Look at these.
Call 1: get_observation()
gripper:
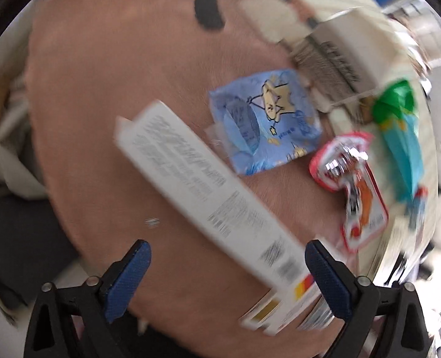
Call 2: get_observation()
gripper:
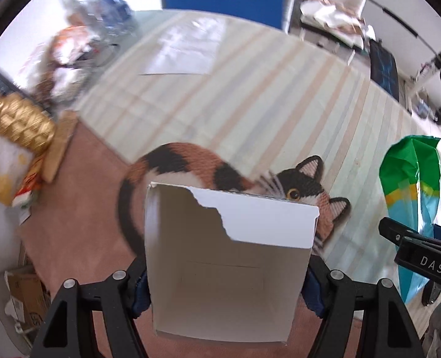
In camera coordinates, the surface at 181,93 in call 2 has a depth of 32 cm.
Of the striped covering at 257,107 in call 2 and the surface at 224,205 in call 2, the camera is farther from the striped covering at 257,107 in call 2.
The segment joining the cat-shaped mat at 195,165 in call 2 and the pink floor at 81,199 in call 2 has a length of 22 cm.
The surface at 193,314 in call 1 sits 18 cm from the camera.
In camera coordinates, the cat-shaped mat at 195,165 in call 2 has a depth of 27 cm.
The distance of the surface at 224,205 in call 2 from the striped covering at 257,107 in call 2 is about 27 cm.
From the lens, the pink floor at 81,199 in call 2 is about 27 cm away.
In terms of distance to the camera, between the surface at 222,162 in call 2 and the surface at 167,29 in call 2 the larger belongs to the surface at 167,29 in call 2.
